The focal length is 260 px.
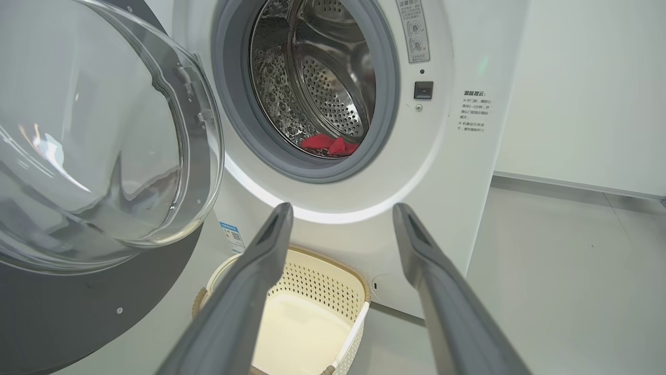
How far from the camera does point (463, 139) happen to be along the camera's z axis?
291 mm

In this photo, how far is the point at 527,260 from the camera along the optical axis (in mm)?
625

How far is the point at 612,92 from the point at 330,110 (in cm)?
73.7

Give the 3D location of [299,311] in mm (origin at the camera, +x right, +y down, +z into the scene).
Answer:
(-68, 228, 552)

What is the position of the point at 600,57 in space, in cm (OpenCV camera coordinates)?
(67.0, -37.2, 58.5)

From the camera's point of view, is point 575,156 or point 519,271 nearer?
point 519,271

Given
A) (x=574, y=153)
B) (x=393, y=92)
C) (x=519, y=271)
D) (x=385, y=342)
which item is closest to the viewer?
(x=393, y=92)

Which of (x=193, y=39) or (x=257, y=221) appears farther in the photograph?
(x=257, y=221)

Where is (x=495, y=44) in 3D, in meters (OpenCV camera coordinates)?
(0.157, -0.155, 0.235)

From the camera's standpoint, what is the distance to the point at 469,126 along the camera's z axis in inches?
11.06

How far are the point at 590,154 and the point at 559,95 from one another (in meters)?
0.203

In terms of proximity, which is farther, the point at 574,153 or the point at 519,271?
the point at 574,153

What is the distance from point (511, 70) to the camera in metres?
0.240

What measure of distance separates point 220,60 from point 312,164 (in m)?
0.224

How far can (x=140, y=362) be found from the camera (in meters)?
0.485

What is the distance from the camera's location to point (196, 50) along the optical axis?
0.415 metres

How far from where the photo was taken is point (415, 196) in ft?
1.163

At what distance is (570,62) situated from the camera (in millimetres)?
620

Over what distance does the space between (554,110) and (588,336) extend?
0.587 metres

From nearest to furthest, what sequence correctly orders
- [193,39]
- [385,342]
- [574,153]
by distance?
[193,39] < [385,342] < [574,153]

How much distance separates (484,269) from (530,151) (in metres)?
0.435

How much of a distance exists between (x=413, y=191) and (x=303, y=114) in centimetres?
50.6

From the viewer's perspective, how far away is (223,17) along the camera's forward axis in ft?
1.207
